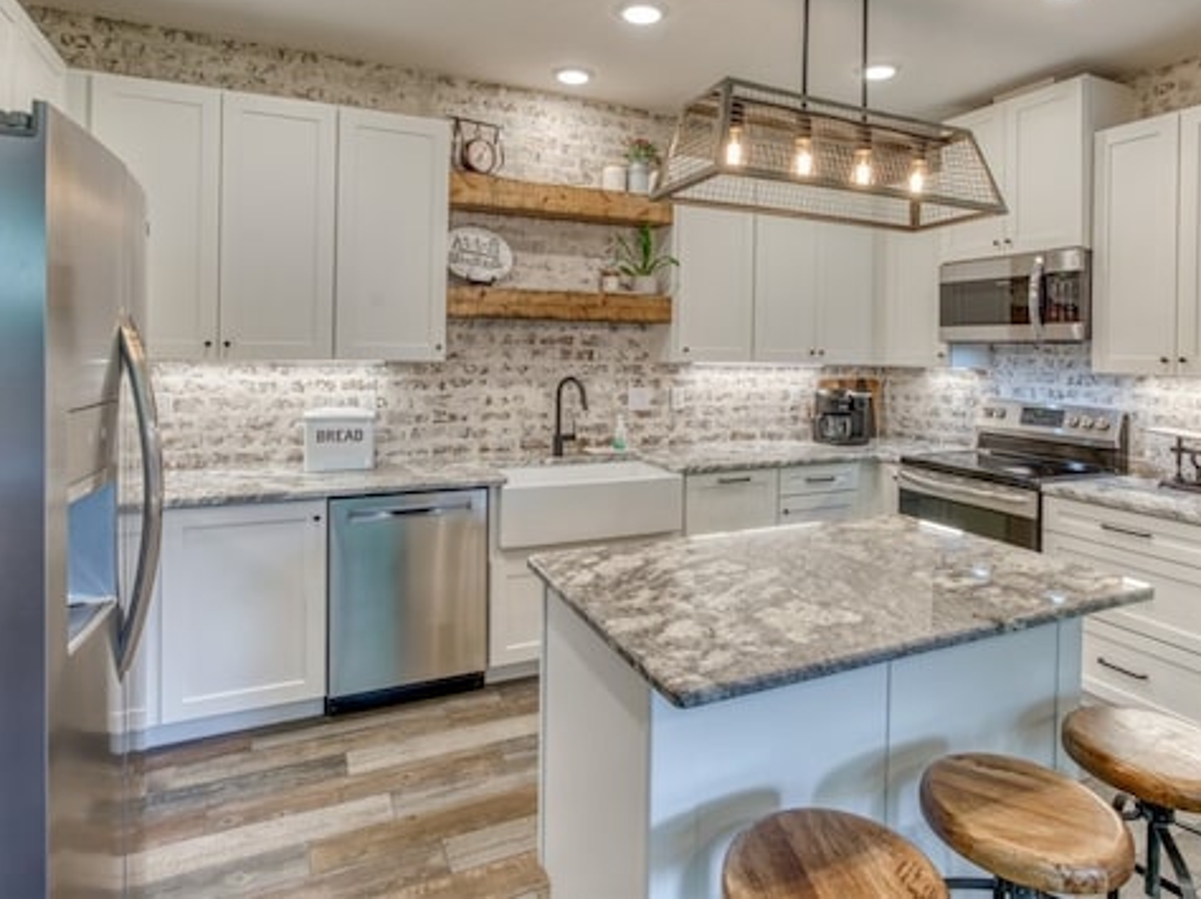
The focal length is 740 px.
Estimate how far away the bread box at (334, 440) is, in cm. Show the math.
Endpoints: (302, 440), (375, 440)
Real span: about 31.4 cm
Apparent span = 375 - 302 = 73 px
Distance from the camera = focal length * real span / apparent span = 740 * 31.4 / 73 = 318.3 cm
